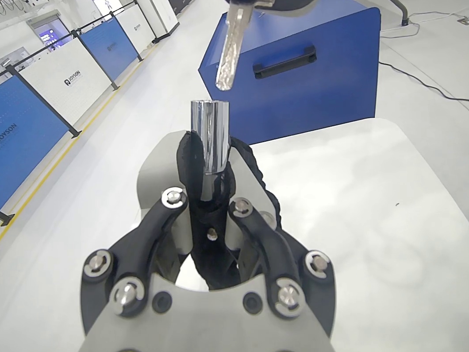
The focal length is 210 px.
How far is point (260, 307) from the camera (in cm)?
5.8
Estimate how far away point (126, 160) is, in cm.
203.0
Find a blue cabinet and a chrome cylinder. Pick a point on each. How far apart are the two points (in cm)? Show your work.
Blue cabinet: at (294, 66), depth ≈ 47.0 cm
Chrome cylinder: at (209, 137), depth ≈ 11.0 cm
Offset across the image ≈ 26.6 cm
Depth offset = 47.0 - 11.0 = 36.0 cm
Total distance = √(offset across the image² + depth offset²) = √(26.6² + 36.0²) = 44.8 cm
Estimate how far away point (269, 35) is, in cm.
52.3
